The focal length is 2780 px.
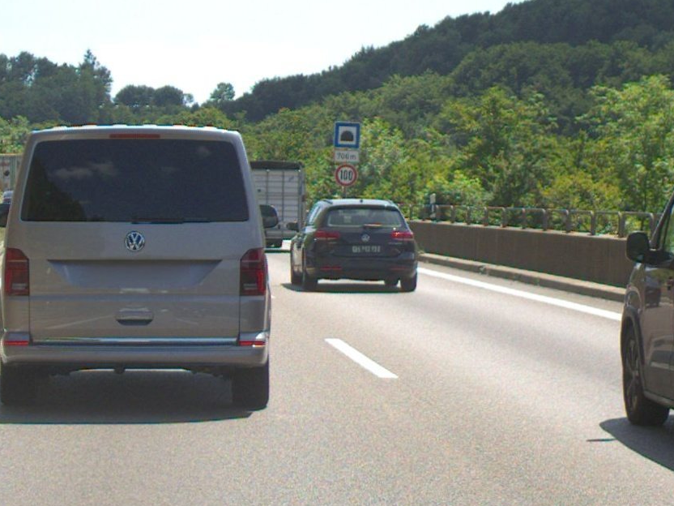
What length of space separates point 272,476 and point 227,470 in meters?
0.39

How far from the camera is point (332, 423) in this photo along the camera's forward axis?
723 inches

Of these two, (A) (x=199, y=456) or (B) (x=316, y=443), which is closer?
(A) (x=199, y=456)

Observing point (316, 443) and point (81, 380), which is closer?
point (316, 443)

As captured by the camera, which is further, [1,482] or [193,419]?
[193,419]

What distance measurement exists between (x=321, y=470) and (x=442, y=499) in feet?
4.73

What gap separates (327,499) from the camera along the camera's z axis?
14.0 metres

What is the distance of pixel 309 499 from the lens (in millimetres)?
13961

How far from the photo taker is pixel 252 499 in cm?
1390

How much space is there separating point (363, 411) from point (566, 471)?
4102 mm

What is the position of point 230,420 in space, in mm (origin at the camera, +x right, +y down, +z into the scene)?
(-716, 1115, 18647)

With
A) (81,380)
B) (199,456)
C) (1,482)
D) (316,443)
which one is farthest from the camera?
(81,380)

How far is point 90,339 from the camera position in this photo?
17.8 meters

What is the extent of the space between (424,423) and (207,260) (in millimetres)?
1889

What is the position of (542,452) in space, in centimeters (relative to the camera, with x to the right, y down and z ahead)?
(124, 119, 1689)

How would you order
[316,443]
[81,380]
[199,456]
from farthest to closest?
[81,380] > [316,443] > [199,456]

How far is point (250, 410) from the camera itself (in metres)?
19.3

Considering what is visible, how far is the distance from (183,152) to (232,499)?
4527 millimetres

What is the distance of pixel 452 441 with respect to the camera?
687 inches

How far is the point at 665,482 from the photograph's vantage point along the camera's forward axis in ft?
49.9

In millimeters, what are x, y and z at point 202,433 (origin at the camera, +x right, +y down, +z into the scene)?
(-856, 1138, 17623)

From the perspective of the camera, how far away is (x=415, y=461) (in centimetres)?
1599

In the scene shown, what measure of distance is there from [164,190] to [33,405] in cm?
177
